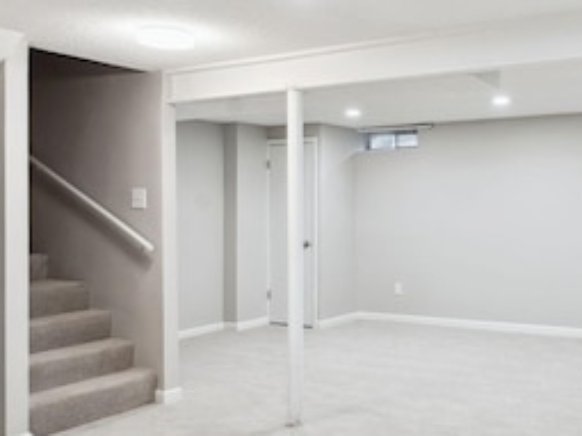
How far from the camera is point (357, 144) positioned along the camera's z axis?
8.29 meters

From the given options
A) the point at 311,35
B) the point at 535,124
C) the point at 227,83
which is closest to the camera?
the point at 311,35

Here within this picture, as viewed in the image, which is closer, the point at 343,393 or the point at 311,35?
the point at 311,35

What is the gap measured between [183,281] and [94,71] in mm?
2598

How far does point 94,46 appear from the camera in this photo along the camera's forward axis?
4.54 meters

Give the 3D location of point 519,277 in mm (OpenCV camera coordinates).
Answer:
(2303, 602, 7114)

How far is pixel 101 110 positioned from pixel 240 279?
112 inches

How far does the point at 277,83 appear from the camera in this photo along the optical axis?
4.76 metres

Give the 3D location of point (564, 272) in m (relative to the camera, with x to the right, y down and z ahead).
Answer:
(2.67, 0.54, 6.80)

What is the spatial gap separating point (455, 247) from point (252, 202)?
87.3 inches

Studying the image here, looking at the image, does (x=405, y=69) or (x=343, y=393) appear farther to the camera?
(x=343, y=393)

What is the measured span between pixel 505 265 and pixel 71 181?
13.4 ft

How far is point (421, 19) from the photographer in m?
3.60

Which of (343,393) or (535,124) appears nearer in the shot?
(343,393)

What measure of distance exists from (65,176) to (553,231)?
172 inches

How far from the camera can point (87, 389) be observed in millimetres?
4974

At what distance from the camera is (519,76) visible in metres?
4.64

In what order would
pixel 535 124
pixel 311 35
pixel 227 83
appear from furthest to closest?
pixel 535 124 > pixel 227 83 > pixel 311 35

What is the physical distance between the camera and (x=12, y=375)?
4497mm

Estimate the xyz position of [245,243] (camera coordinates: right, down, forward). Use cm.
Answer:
(-43, 24, 793)

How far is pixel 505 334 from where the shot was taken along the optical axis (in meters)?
7.05

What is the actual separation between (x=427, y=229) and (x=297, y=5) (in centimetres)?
470

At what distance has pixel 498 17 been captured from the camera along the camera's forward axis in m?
3.49
